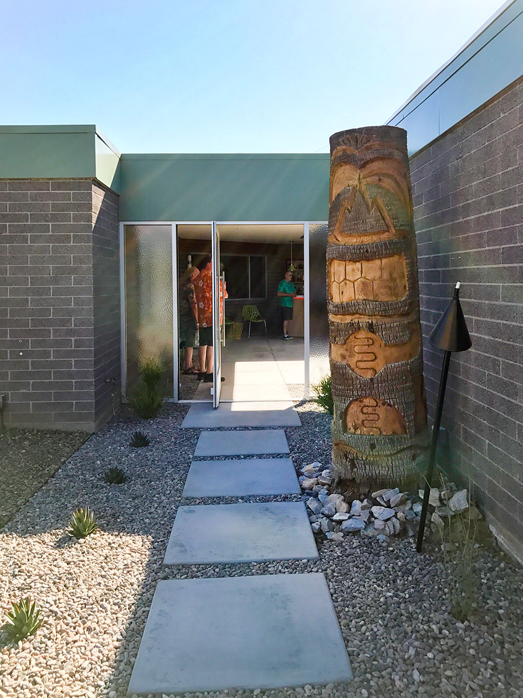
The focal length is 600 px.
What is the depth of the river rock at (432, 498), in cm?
381.6
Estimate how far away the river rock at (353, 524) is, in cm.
367.5
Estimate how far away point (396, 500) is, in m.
3.830
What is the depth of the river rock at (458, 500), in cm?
373.1
